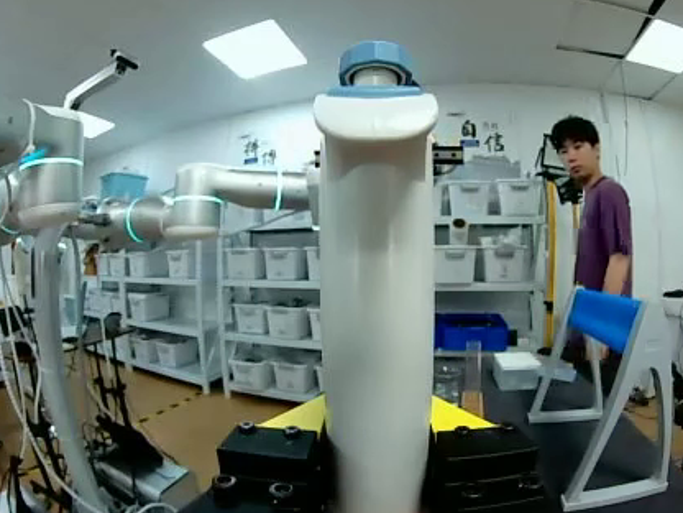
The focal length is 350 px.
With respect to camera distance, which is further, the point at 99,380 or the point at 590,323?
the point at 99,380

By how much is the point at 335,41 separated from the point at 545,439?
8.342ft

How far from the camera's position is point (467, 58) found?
87.15 inches

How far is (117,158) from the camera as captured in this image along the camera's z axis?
12.920 ft

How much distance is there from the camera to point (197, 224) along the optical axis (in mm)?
756

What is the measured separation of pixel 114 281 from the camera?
3450 mm

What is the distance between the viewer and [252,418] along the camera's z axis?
223.2 cm

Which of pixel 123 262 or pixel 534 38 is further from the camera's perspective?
pixel 123 262

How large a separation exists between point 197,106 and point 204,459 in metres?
3.081

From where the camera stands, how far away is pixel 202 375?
2.667m

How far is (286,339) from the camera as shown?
2.417 meters

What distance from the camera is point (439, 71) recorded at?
2.462 metres

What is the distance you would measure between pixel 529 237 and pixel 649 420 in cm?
166.2

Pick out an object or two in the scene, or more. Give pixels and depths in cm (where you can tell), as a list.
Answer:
- pipette (376, 347)
- bin (473, 332): 195.4 cm

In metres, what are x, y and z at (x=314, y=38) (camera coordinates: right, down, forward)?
(-0.231, -1.541, 2.113)

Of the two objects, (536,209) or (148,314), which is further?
(148,314)

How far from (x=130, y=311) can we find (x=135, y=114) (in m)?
2.059

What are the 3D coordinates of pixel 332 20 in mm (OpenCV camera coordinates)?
(-103, -1550, 1905)
